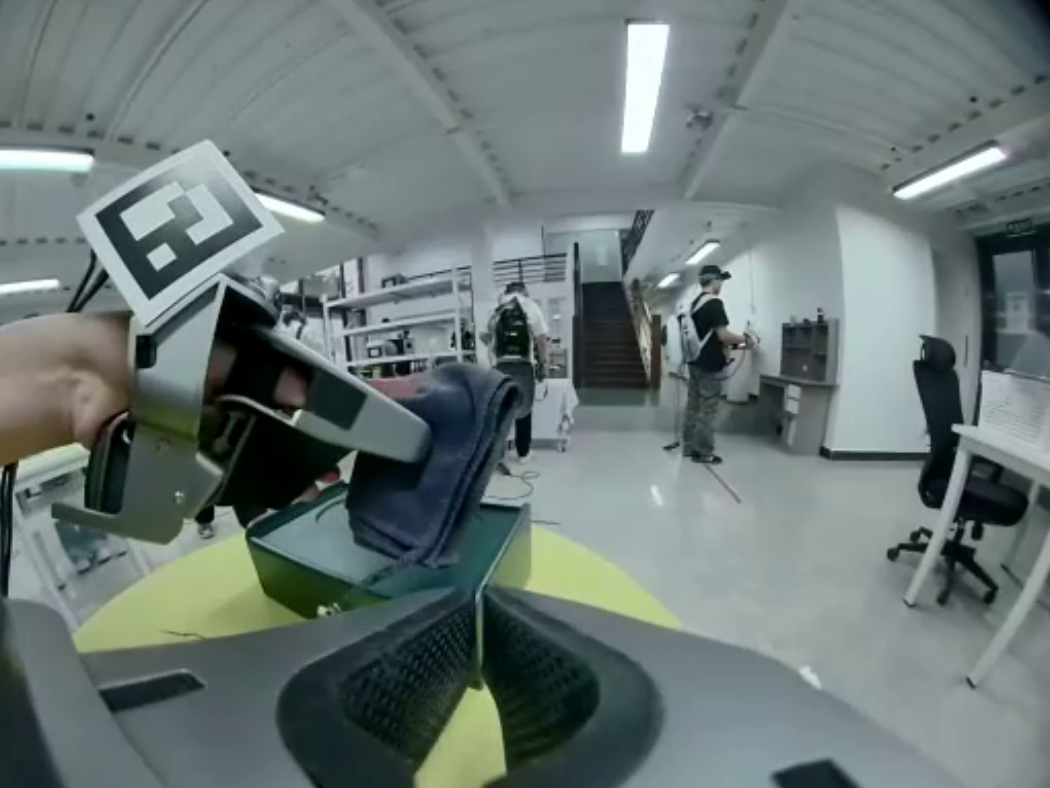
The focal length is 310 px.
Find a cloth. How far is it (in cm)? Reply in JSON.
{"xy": [410, 513], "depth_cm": 16.9}
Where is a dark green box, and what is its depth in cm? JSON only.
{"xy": [309, 562], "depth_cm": 22.8}
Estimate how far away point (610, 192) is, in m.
2.950
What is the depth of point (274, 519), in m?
0.281
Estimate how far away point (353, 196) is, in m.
2.874
